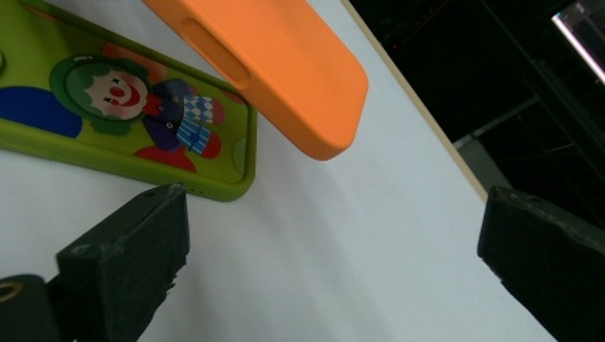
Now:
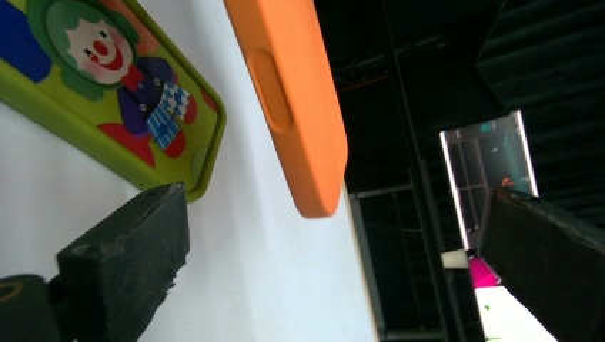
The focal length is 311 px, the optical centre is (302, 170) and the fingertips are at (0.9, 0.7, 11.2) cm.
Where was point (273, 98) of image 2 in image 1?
[224, 59]
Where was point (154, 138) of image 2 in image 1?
[189, 147]
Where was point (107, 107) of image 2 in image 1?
[137, 136]
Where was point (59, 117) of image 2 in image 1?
[100, 158]
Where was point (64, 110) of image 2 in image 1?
[102, 150]
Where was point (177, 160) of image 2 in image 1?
[217, 159]
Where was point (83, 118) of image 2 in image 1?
[119, 152]
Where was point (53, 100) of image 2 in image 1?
[91, 146]
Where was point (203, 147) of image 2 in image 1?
[240, 139]
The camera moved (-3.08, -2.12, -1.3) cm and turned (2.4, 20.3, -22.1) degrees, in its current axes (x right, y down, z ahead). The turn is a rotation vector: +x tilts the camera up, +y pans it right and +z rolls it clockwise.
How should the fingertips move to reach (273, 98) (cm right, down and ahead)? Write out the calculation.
In image 1: (224, 59)
Lens distortion: small
Without the rotation = (224, 59) rotated by (-2.4, -20.3, 22.1) degrees = (151, 13)
Parallax in x = 151 − 273 = -122 px
Pixels from centre = 151 − 302 = -151 px
Depth = (focal length × move right − pixels from centre × move ahead) / parallax = (311 × (-3.08) − (-151) × (-1.3)) / (-122) = (-957.88 − 196.3) / (-122) = -1154.18 / (-122) = 9.5 cm
Right of the camera = (x − centre x) × depth / focal length = (273 − 302) × 9.5 / 311 = -0.9 cm
Down from the camera = (y − centre y) × depth / focal length = (98 − 170) × 9.5 / 311 = -2.2 cm
Offset = (right, down, depth) − fingertips = (-0.9, -2.2, 9.5) − (0.9, 0.7, 11.2) = (-1.8, -2.9, -1.7) cm
Between the fingers? no
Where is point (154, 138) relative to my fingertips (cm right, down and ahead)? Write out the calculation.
In image 1: (189, 147)
Lens distortion: small
Without the rotation = (189, 147) rotated by (-2.4, -20.3, 22.1) degrees = (63, 83)
Parallax in x = 63 − 154 = -91 px
Pixels from centre = 63 − 302 = -239 px
Depth = (focal length × move right − pixels from centre × move ahead) / parallax = (311 × (-3.08) − (-239) × (-1.3)) / (-91) = (-957.88 − 310.7) / (-91) = -1268.58 / (-91) = 13.9 cm
Right of the camera = (x − centre x) × depth / focal length = (154 − 302) × 13.9 / 311 = -6.6 cm
Down from the camera = (y − centre y) × depth / focal length = (138 − 170) × 13.9 / 311 = -1.4 cm
Offset = (right, down, depth) − fingertips = (-6.6, -1.4, 13.9) − (0.9, 0.7, 11.2) = (-7.5, -2.1, 2.7) cm
Between the fingers? no
